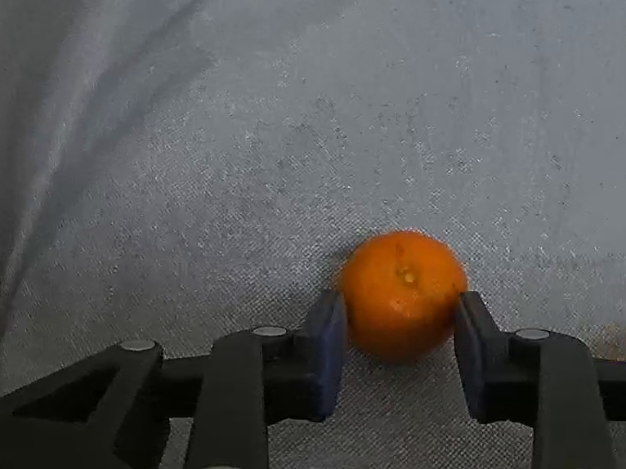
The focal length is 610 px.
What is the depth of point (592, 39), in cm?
26.6
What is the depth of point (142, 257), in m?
0.20
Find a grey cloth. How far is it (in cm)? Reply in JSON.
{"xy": [59, 119], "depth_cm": 23.2}
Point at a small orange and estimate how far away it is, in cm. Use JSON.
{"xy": [400, 282], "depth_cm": 16.9}
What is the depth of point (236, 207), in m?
0.21
